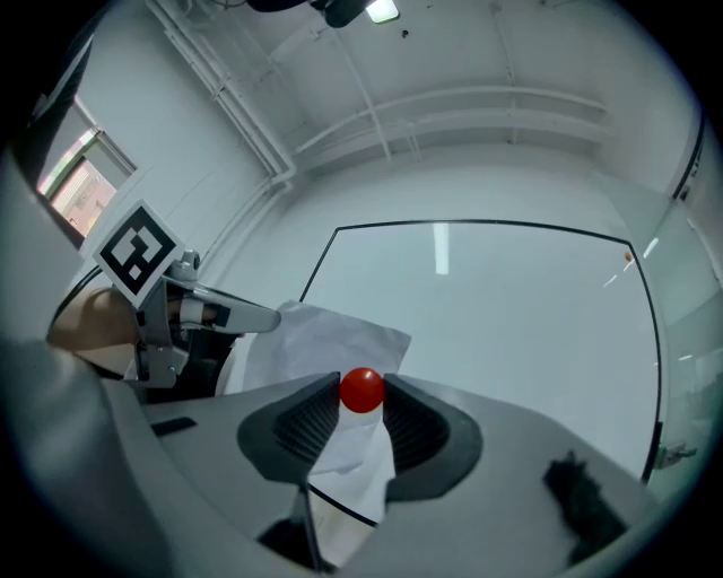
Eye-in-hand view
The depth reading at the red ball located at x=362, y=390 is 0.1 m.
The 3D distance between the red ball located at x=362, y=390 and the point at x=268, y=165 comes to 2.7 m.
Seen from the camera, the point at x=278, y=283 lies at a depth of 1.3 m.
